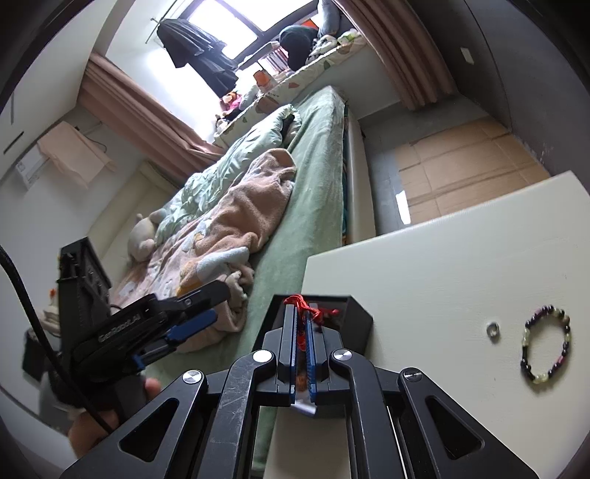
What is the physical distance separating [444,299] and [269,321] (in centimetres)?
19.2

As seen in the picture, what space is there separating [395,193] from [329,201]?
1.948 feet

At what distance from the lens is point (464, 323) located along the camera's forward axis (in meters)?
0.163

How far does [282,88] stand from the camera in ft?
4.320

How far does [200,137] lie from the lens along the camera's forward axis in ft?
5.613

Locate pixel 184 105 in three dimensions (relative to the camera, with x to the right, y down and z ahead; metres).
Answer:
(-1.114, -1.457, 1.672)

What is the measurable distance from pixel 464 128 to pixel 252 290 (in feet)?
4.242

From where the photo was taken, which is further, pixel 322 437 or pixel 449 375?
pixel 322 437

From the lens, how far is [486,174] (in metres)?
0.643

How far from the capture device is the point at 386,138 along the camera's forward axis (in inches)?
48.49

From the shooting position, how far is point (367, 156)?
1.256 m

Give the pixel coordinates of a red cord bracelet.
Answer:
(313, 313)

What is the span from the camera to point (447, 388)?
14.0cm

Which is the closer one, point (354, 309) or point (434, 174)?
point (354, 309)

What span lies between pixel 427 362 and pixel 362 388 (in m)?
0.155

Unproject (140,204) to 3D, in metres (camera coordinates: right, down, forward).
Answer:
(-1.616, -0.506, 1.882)

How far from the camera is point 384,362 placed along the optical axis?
19.6cm

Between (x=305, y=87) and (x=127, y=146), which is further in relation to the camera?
(x=127, y=146)
